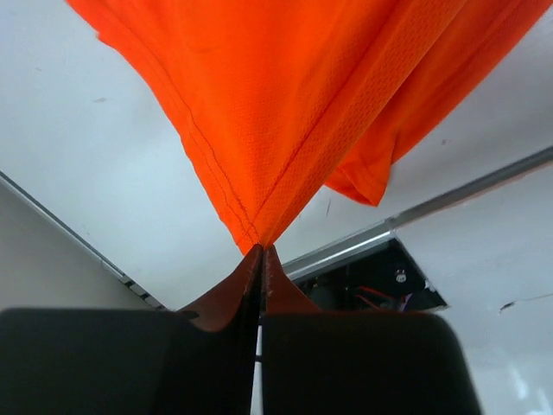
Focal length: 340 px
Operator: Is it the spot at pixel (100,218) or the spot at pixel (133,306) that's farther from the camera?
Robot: The spot at pixel (133,306).
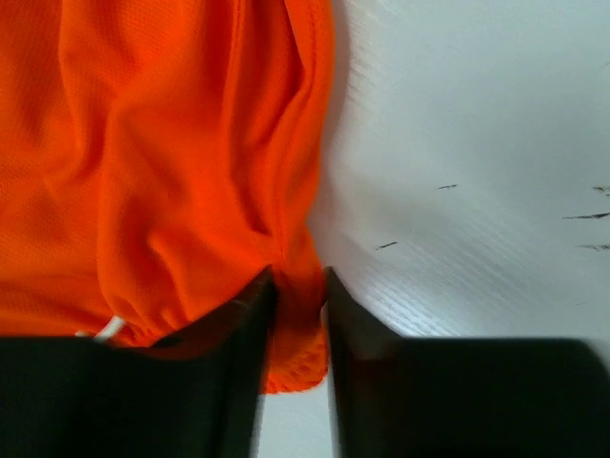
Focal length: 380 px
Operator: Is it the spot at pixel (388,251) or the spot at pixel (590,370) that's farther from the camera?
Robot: The spot at pixel (388,251).
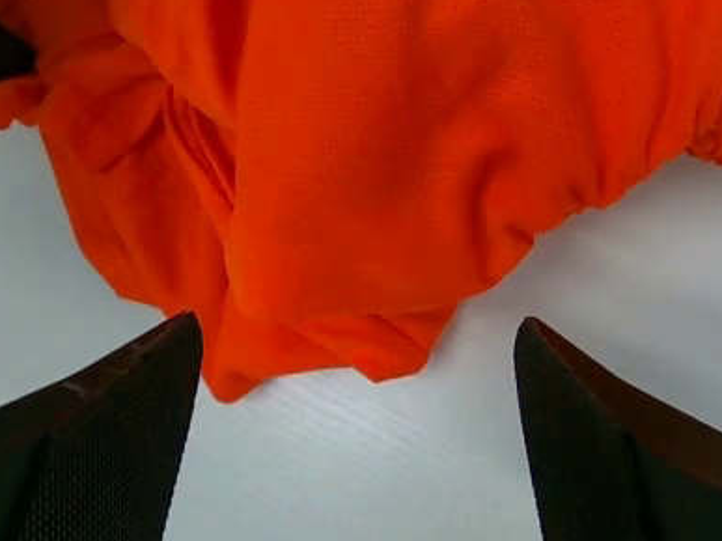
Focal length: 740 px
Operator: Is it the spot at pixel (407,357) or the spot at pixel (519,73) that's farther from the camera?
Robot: The spot at pixel (407,357).
